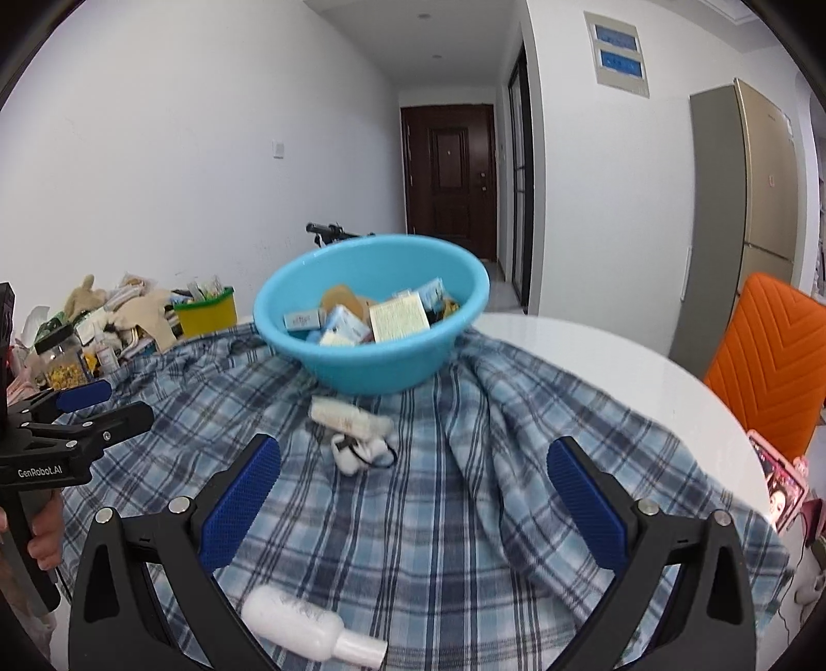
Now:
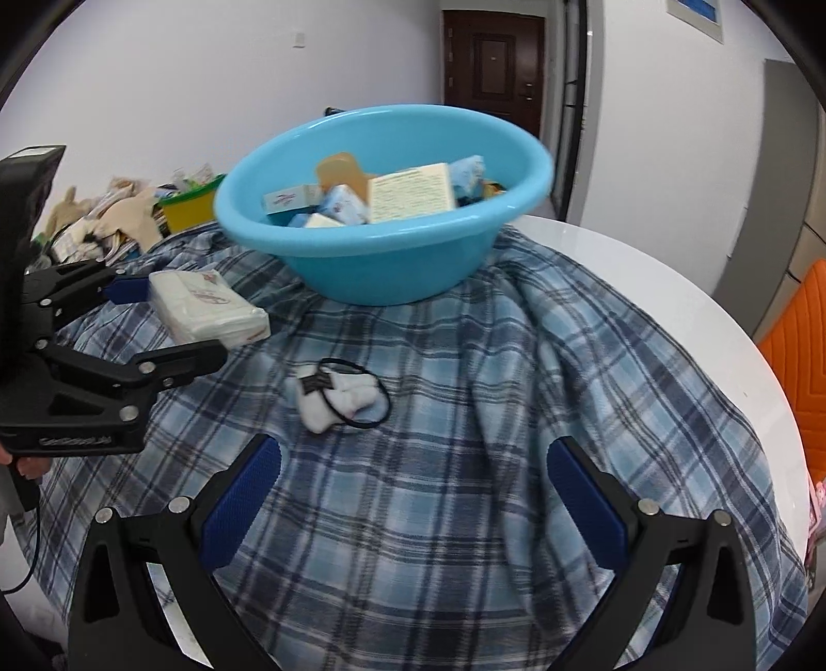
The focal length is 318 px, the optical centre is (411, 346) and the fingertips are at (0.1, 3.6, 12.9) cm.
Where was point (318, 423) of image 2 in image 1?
[350, 468]
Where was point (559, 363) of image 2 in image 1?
[503, 416]
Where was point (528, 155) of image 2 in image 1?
[473, 276]
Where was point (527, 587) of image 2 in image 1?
[500, 544]
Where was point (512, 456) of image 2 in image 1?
[477, 472]
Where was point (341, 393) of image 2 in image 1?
[363, 449]
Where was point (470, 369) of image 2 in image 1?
[445, 429]
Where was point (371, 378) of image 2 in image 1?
[381, 441]
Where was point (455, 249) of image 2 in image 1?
[429, 353]
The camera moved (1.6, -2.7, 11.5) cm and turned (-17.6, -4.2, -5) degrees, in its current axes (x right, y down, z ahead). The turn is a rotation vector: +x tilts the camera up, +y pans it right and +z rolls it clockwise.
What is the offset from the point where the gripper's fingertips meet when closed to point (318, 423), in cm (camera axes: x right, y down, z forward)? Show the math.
Same point in image 1: (350, 468)
Lens distortion: too large to triangulate
Depth ≈ 18.0 cm
Right of the camera ≈ -5.5 cm
Down from the camera ≈ 4.6 cm
Offset = (right, down, depth) - fingertips = (-5.5, 4.6, 18.0) - (0.1, 3.6, 12.9) = (-5.6, 1.0, 5.1) cm
Between the fingers? no
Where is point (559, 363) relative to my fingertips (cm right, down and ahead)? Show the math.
Same point in image 1: (503, 416)
Lens distortion: too large to triangulate
Depth ≈ 19.4 cm
Right of the camera ≈ 9.8 cm
Down from the camera ≈ 1.2 cm
Offset = (right, down, depth) - fingertips = (9.8, 1.2, 19.4) - (0.1, 3.6, 12.9) = (9.7, -2.4, 6.5) cm
Between the fingers? no
